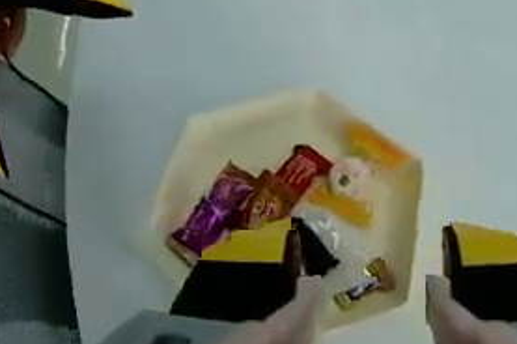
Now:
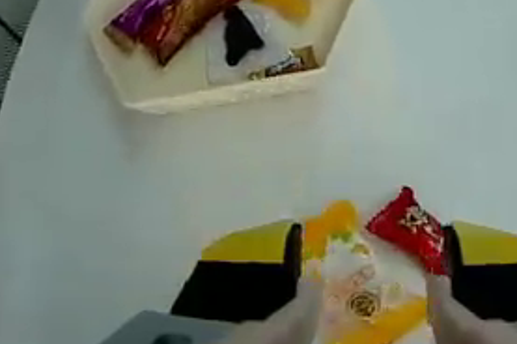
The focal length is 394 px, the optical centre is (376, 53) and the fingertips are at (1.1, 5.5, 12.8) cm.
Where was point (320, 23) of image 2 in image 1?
[385, 229]
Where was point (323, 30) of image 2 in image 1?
[392, 241]
